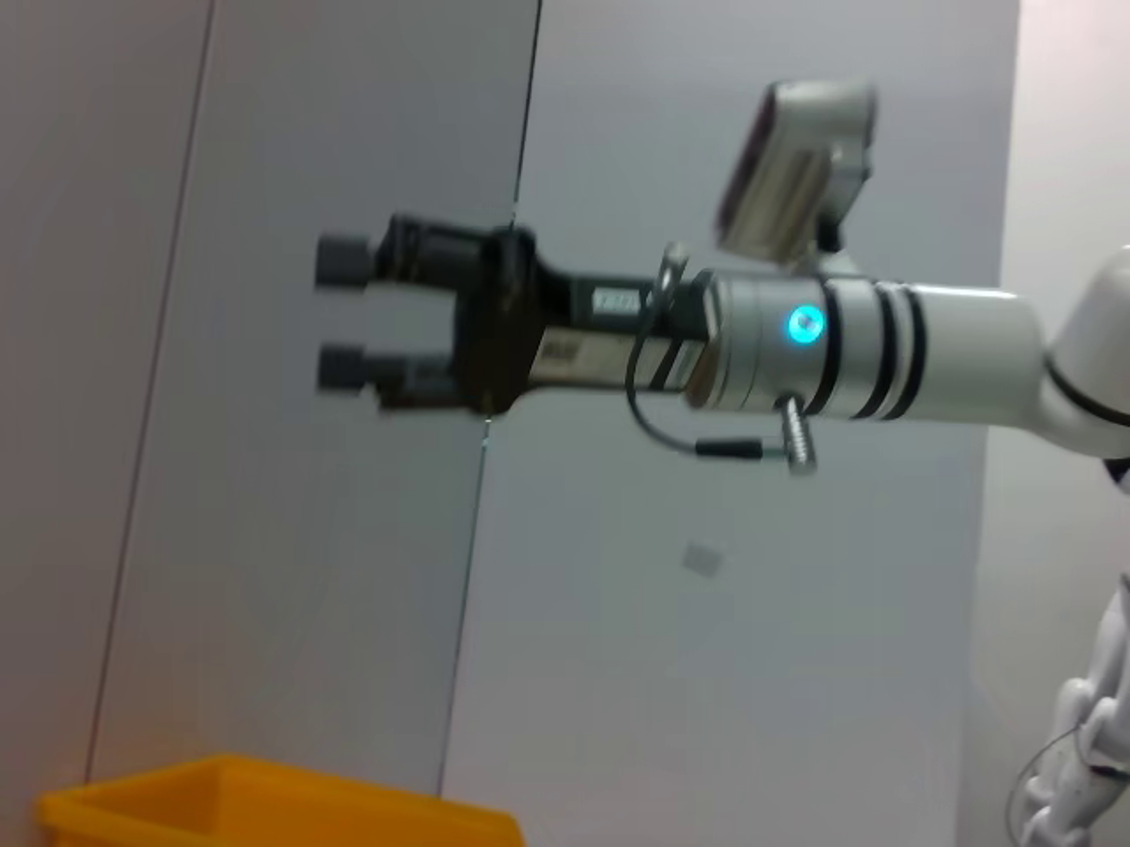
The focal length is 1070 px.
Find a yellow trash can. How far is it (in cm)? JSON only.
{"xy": [265, 809], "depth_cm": 60.5}
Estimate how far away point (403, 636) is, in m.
0.826
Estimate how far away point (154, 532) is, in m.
0.564
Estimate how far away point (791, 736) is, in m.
0.832
